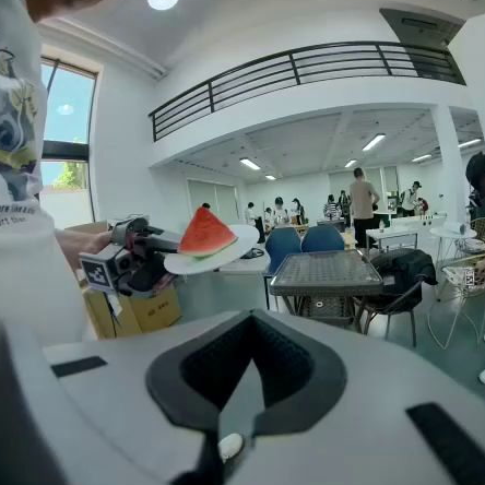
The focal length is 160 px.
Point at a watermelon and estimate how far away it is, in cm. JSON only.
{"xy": [206, 236], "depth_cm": 23.1}
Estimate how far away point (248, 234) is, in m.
0.261
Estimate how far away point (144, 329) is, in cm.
125.1
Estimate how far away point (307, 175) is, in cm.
606.7
